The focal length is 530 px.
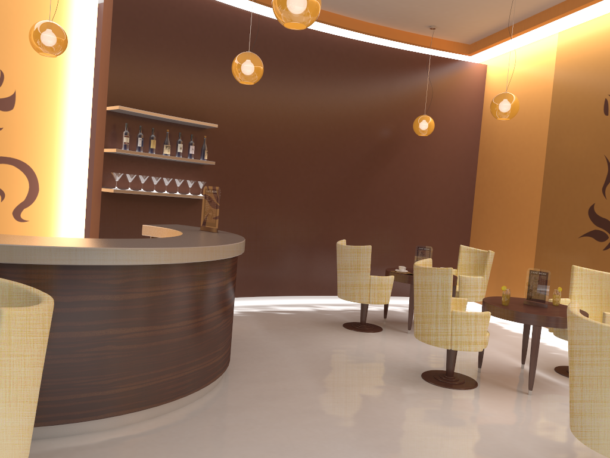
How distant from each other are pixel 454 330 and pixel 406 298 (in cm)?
407

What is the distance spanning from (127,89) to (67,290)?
3.48 meters

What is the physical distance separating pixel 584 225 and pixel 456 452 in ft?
13.3

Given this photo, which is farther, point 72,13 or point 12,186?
point 72,13

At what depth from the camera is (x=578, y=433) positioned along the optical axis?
2.70m

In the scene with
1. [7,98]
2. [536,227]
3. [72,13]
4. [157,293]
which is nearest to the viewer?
[157,293]

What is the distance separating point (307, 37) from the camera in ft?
23.7

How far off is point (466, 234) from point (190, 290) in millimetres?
5955

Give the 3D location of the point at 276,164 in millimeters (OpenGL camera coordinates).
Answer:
(-391, 867, -7156)

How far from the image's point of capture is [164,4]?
237 inches

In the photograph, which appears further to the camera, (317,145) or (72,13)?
(317,145)

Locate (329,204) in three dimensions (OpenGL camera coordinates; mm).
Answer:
(346, 355, -7586)

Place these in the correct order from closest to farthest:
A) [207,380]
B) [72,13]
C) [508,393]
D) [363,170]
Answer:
[207,380], [508,393], [72,13], [363,170]

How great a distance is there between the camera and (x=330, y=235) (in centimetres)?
764

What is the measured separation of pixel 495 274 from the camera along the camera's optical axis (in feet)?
25.4

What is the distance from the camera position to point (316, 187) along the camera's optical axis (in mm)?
7475

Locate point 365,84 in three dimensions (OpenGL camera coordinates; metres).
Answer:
(0.88, 2.09, -7.66)

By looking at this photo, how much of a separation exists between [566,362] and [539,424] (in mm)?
2011

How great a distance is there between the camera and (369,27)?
7.39 metres

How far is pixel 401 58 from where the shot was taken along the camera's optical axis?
784cm

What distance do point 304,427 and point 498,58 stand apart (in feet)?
21.9

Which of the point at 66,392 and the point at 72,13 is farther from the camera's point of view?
the point at 72,13

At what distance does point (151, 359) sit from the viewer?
3.26 meters
